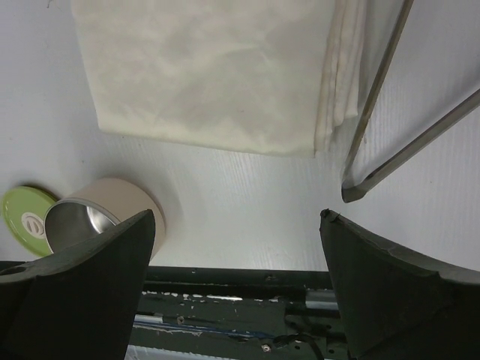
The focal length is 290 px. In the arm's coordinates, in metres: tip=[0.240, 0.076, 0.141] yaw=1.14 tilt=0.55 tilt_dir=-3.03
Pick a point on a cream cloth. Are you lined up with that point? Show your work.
Cream cloth: at (219, 74)
Spot straight below the gripper: (276, 149)
Gap right in the picture ≈ -0.050 m
Gap up in the picture ≈ 0.057 m
Picture right, in the arm's axes = (cos(yaw), sin(yaw)) = (cos(1.14), sin(1.14)) = (0.418, 0.909)
Picture up, in the arm's axes = (-sin(yaw), cos(yaw)) = (-0.909, 0.418)
Move = gap right × picture right + gap up × picture up = -0.050 × (0.418, 0.909) + 0.057 × (-0.909, 0.418) = (-0.073, -0.022) m
Target = tip + move = (0.240, 0.076) + (-0.073, -0.022) = (0.167, 0.054) m
Length of the move = √((-0.073)² + (-0.022)²) = 0.076 m
Lined up (within 0.02 m)? 0.076 ≥ 0.02, so no
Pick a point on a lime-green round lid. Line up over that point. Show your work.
Lime-green round lid: at (25, 204)
Spot straight below the gripper: (276, 149)
Gap right in the picture ≈ -0.331 m
Gap up in the picture ≈ -0.111 m
Picture right, in the arm's axes = (cos(yaw), sin(yaw)) = (cos(1.14), sin(1.14)) = (0.418, 0.909)
Picture up, in the arm's axes = (-sin(yaw), cos(yaw)) = (-0.909, 0.418)
Move = gap right × picture right + gap up × picture up = -0.331 × (0.418, 0.909) + (-0.111) × (-0.909, 0.418) = (-0.037, -0.347) m
Target = tip + move = (0.240, 0.076) + (-0.037, -0.347) = (0.203, -0.271) m
Length of the move = √((-0.037)² + (-0.347)²) = 0.349 m
Lined up before moving (within 0.02 m)? 0.349 ≥ 0.02, so no
